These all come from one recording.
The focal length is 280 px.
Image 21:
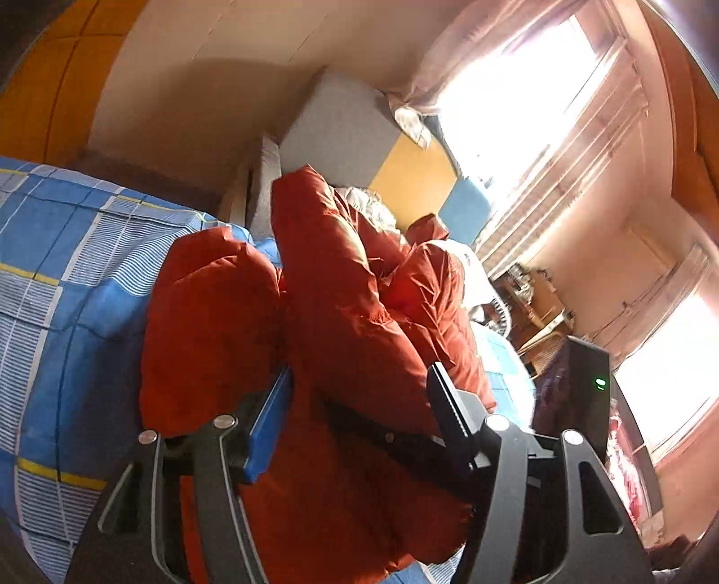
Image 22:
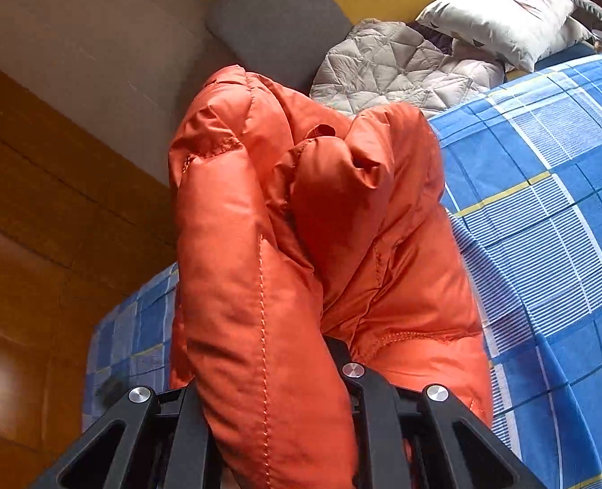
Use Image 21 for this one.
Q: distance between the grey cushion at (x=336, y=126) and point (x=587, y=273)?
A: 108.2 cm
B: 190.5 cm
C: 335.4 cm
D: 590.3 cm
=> C
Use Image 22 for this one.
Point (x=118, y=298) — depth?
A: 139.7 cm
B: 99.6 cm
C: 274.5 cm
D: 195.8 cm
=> B
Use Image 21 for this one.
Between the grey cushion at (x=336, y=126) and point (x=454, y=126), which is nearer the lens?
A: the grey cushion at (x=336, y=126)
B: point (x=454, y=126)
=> A
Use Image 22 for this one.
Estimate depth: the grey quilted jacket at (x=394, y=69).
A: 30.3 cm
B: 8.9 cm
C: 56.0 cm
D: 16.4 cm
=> C
